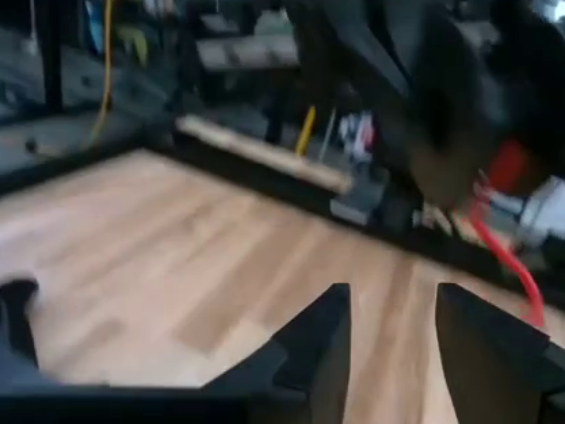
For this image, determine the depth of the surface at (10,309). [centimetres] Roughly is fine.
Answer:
Approximately 32 centimetres.
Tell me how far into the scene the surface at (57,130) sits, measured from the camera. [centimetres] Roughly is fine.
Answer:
Approximately 274 centimetres.
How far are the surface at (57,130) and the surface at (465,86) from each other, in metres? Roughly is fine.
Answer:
Approximately 2.95 metres.
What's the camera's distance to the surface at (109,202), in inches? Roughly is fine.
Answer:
Approximately 20 inches.
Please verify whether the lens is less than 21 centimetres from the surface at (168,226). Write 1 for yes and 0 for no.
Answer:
0
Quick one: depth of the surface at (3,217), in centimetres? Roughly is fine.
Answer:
Approximately 45 centimetres.
